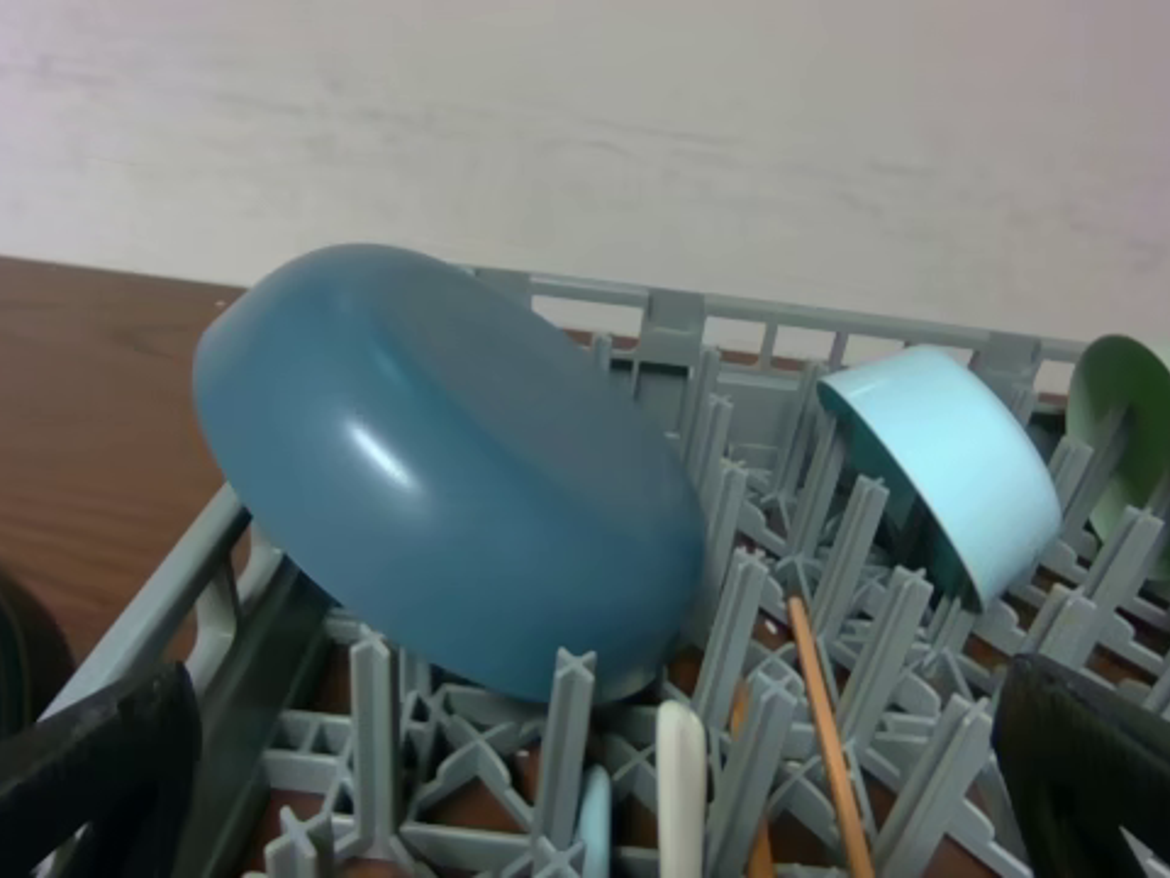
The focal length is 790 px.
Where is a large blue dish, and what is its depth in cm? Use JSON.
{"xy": [464, 484], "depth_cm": 21.1}
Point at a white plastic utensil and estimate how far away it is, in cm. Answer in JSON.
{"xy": [681, 732], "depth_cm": 26.6}
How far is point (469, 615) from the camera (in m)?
0.21
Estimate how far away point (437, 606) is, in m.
0.20
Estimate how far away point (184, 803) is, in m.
0.09
